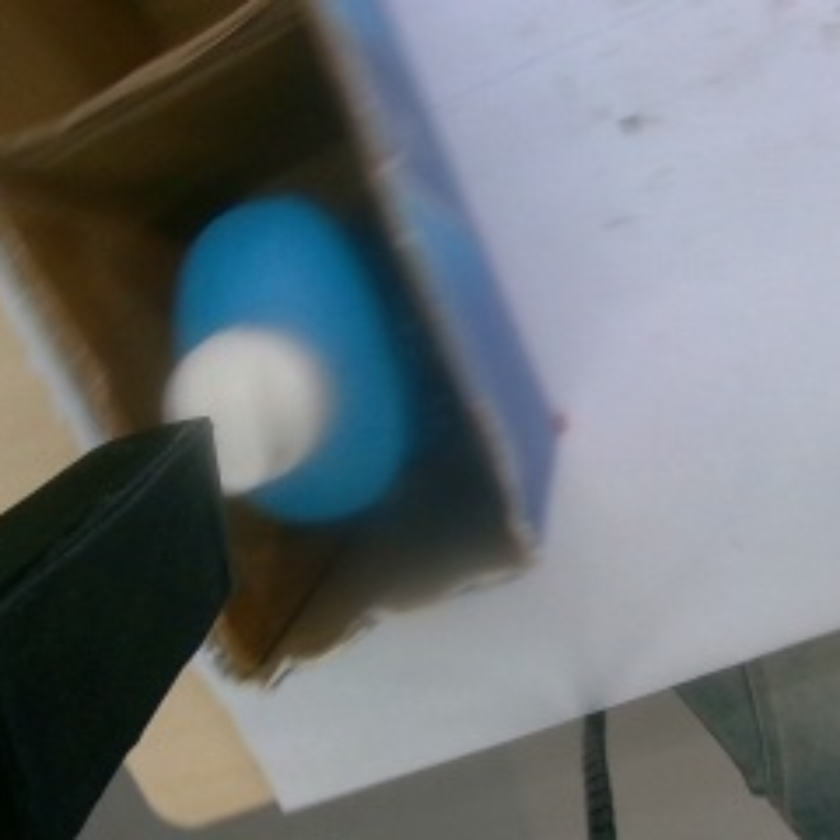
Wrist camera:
hey, quick one: which side does the white cap seen at (246, 383) need to scoot toward to be centred horizontally in the picture?
Right

If the camera stays put, does the bottle seen at (292, 369) need to go right or left to end up horizontally centred?
Right

